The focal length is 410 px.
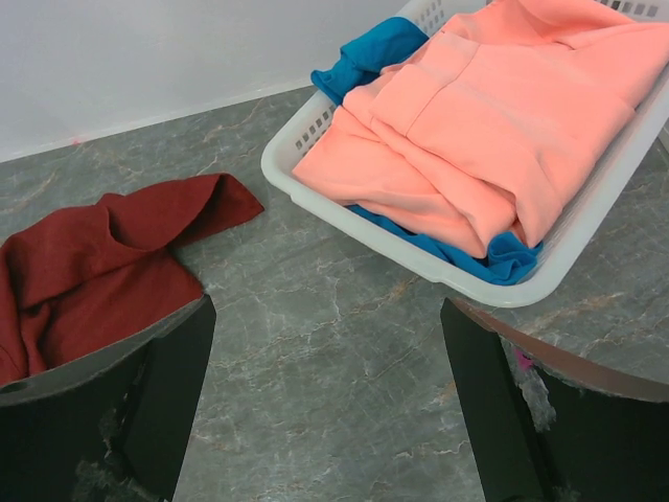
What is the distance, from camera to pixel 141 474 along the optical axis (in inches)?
3.69

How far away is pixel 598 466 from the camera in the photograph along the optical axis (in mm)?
65

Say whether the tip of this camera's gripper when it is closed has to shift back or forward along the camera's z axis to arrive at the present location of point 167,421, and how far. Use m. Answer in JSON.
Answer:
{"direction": "back", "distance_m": 0.040}

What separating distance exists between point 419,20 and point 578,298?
326mm

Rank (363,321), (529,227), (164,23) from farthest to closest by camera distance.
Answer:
(164,23) → (363,321) → (529,227)

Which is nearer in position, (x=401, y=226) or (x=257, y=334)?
(x=401, y=226)

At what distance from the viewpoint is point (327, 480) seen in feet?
1.049

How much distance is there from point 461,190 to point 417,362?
5.82 inches

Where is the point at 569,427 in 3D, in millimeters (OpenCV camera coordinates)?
(42, 31, 72)

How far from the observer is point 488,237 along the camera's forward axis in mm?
311

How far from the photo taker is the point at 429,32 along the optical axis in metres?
0.449

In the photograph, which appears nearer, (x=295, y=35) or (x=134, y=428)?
(x=134, y=428)

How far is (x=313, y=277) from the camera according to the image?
1.364 feet

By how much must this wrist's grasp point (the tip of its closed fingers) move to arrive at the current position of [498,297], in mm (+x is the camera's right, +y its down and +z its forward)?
(104, 7, 102)

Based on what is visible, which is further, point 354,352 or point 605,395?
point 354,352

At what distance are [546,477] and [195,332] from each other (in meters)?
0.103

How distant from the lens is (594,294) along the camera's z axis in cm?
34.2

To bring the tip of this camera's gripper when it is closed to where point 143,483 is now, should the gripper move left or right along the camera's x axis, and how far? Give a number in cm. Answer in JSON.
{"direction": "left", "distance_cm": 4.3}

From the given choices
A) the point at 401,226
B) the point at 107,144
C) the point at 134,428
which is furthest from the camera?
the point at 107,144

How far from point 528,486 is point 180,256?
0.446 meters

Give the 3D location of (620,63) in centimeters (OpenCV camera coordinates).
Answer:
(23.9, -15.7, 33.6)

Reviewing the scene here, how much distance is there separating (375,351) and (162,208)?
0.913 ft

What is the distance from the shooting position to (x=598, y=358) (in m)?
0.317

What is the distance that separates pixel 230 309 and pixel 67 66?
42.6 centimetres

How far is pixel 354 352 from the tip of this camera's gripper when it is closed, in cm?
22.9

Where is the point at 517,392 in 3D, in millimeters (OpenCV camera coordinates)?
(42, 32, 91)

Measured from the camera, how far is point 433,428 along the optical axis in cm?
32.0
